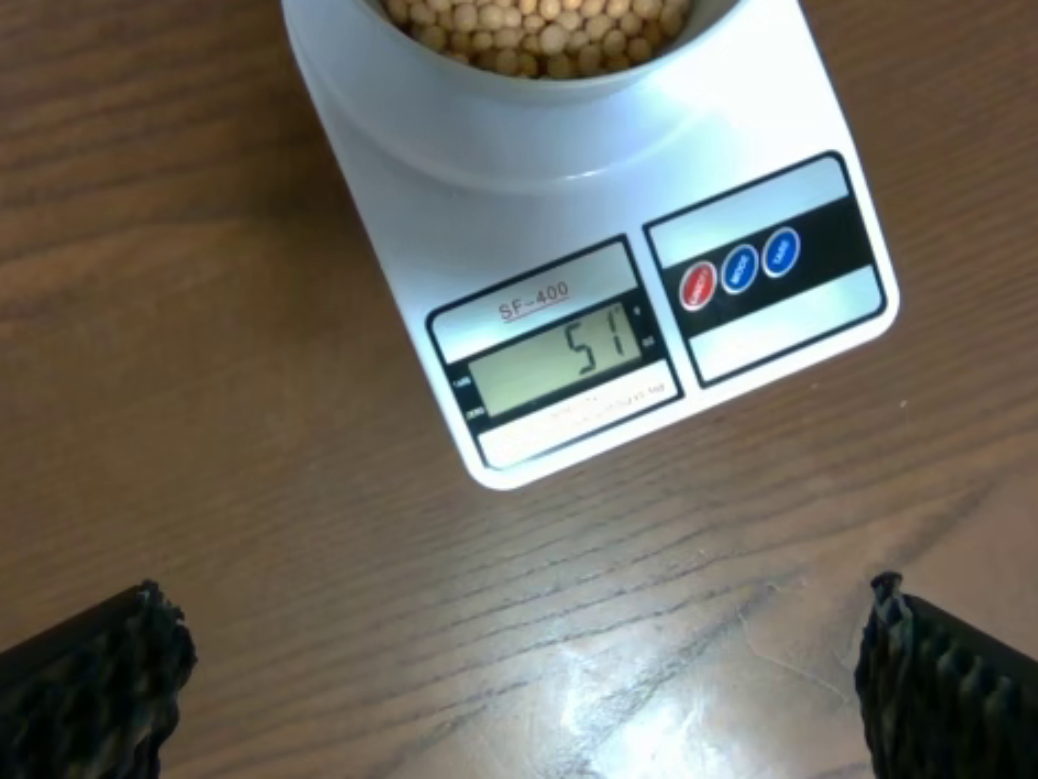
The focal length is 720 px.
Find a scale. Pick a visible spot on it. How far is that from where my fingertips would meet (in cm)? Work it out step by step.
Where the fingertips would meet: pixel (519, 637), depth: about 9.5 cm
Scale: pixel (625, 236), depth: about 22.2 cm
Ahead = object depth - fingertip depth = 22.2 - 9.5 = 12.7 cm
Right of the fingertips: about 3.2 cm
Down from the fingertips: about -8.0 cm
Total distance = sqrt(ahead^2 + right^2 + down^2) = sqrt(12.7^2 + 3.2^2 + (-8.0)^2) = 15.3 cm
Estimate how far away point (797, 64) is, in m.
0.222
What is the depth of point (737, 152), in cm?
22.2
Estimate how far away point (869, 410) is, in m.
0.246
